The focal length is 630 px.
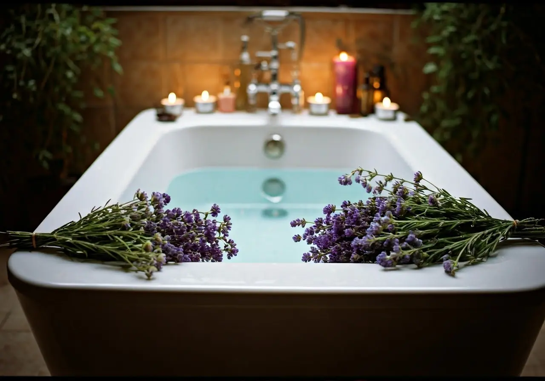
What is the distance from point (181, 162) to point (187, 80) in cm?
46

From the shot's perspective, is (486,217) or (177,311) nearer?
(177,311)

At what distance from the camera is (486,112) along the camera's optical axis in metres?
2.62

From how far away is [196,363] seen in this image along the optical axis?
1.13 metres

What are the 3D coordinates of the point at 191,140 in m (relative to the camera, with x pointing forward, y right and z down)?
(2.58, -0.33, -0.20)

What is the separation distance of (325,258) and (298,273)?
16cm

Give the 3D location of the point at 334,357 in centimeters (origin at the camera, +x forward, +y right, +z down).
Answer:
(112, 11, 30)

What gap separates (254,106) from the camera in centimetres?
277

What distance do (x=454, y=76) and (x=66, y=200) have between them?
1763mm

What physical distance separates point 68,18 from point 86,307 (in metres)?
1.74

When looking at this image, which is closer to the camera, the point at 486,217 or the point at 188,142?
the point at 486,217

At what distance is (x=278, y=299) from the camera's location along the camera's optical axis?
1.06 meters

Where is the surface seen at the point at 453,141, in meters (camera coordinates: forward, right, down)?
(2.94, 0.84, -0.23)

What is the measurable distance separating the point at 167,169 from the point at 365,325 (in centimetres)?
148

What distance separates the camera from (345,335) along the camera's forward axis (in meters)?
1.09

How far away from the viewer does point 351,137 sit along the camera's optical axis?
2559 mm

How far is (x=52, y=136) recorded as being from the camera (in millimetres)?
2623

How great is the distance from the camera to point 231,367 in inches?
44.6

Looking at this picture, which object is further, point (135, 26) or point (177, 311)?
point (135, 26)

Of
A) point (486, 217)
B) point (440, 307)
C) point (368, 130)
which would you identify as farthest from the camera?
point (368, 130)

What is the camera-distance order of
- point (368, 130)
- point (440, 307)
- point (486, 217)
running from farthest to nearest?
point (368, 130) → point (486, 217) → point (440, 307)

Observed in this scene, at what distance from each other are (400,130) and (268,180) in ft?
1.81

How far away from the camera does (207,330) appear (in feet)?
3.57
